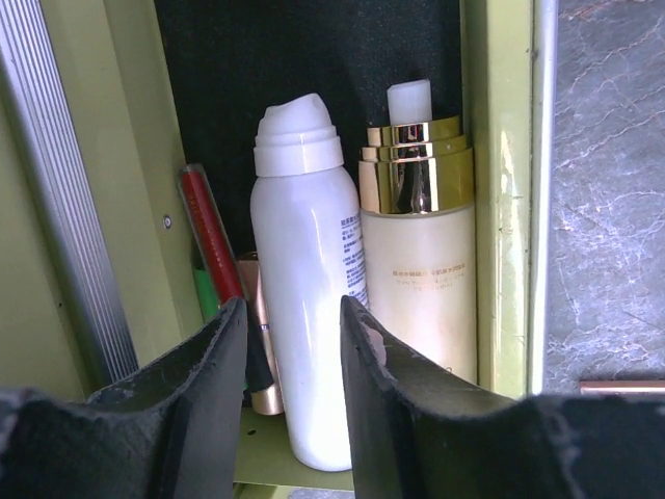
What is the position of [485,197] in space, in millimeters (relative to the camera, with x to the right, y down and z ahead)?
(48, -16, 145)

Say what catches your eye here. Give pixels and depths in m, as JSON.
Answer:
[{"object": "red pencil", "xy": [207, 231], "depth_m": 0.195}, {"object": "green tube", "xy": [205, 296], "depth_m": 0.208}, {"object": "gold collar", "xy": [417, 185], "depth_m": 0.156}, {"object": "white plastic bottle", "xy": [308, 281], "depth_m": 0.174}, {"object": "bronze tube", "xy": [262, 312], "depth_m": 0.200}]

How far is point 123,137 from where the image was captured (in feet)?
0.505

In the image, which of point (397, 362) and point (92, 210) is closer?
point (397, 362)

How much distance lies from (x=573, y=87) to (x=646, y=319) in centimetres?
10.5

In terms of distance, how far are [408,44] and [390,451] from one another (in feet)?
0.520

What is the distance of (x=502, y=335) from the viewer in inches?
5.95

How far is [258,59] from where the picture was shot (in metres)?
0.190

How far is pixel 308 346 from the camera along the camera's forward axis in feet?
0.606

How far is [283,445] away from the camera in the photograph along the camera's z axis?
21.1cm

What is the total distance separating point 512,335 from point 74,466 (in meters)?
0.138

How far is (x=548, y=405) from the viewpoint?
35 millimetres

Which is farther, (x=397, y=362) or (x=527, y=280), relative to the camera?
(x=527, y=280)

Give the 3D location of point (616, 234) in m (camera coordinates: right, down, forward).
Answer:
(0.118, -0.006, 0.195)

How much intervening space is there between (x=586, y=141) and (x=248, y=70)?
142 millimetres

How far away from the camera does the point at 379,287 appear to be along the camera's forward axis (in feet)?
0.581

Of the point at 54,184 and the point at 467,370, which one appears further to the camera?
the point at 467,370

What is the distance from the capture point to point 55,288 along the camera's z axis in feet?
0.393
